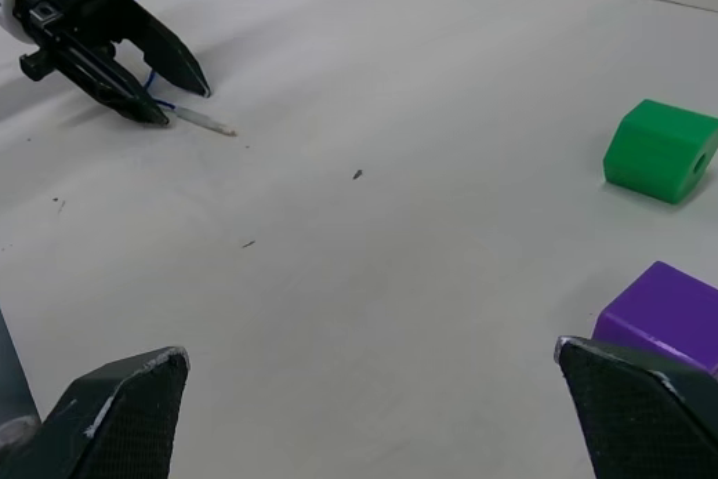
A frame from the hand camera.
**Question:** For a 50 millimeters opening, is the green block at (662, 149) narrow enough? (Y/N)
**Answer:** Y

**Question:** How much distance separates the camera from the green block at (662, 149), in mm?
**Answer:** 190 millimeters

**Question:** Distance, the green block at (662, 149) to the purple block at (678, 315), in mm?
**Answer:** 83 millimeters

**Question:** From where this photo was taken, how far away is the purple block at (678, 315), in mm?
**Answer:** 139 millimeters

